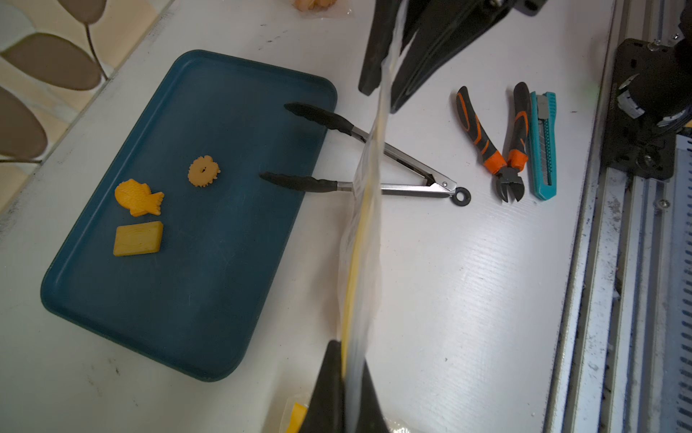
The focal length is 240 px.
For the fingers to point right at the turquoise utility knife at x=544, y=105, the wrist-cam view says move up.
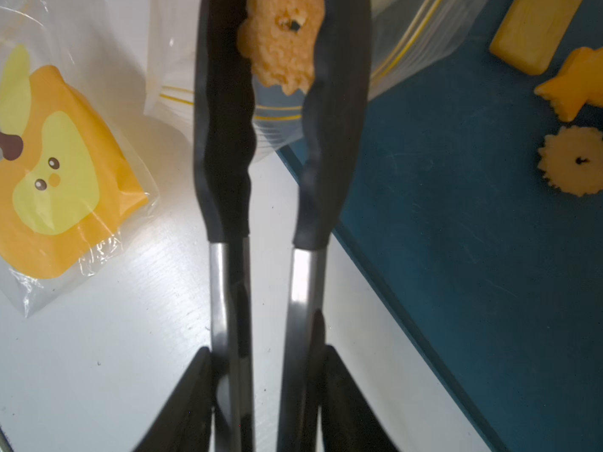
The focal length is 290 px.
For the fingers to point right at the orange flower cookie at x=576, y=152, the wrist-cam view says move up.
